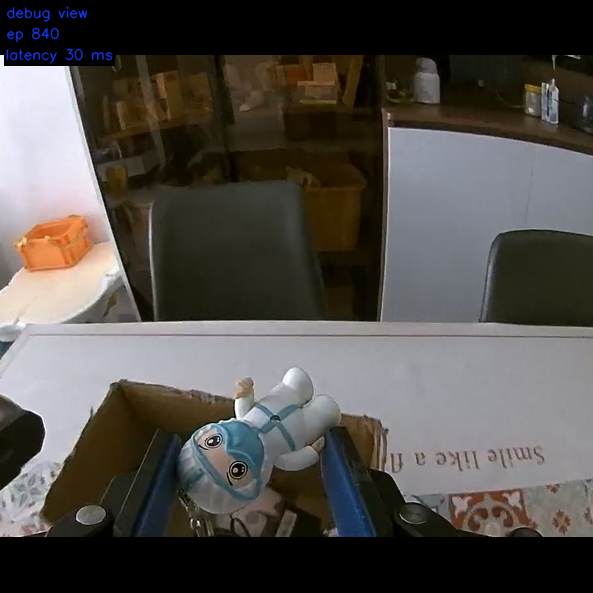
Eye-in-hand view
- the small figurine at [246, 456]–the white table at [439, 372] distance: 19.0 inches
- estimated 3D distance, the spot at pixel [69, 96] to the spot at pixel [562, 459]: 70.6 inches
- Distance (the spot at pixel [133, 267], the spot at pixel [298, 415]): 52.0 inches
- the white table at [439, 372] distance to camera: 20.8 inches
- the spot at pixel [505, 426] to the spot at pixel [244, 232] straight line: 26.6 inches
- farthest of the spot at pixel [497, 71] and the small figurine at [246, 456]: the spot at pixel [497, 71]
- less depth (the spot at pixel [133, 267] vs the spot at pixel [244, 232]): the spot at pixel [244, 232]
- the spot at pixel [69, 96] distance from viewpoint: 49.3 inches
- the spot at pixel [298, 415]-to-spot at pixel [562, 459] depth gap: 10.8 inches
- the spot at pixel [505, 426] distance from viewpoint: 17.3 inches
